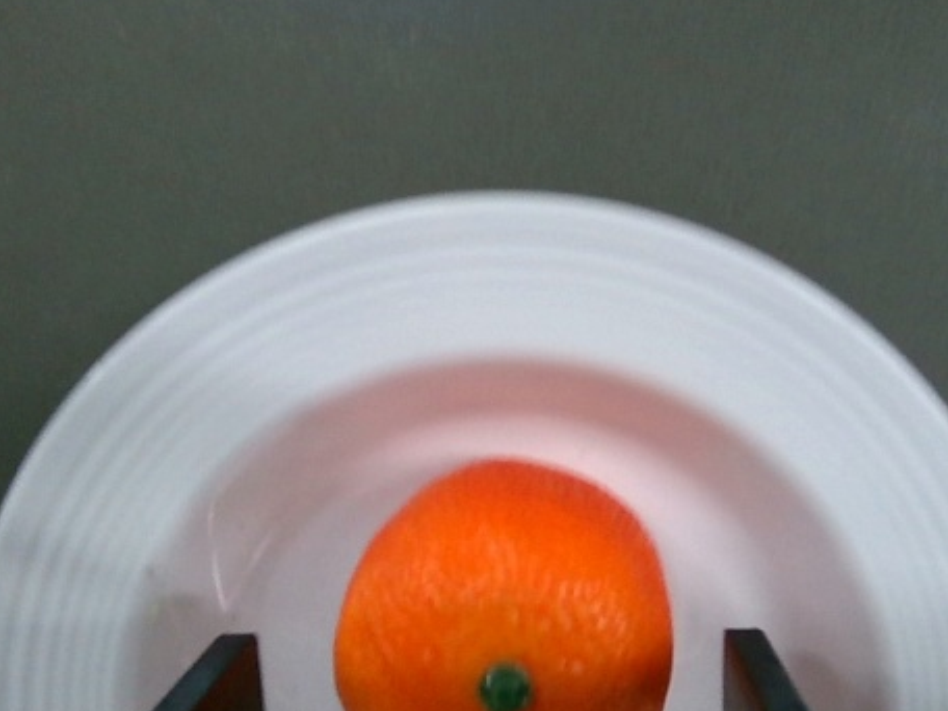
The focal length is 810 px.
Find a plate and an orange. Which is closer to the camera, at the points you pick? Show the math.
Plate: at (204, 491), depth ≈ 16.6 cm
Orange: at (506, 643), depth ≈ 13.3 cm
Compare the depths: 13.3 < 16.6
Closer: orange
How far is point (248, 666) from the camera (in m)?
0.144
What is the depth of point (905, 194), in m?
0.188
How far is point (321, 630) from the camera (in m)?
0.192
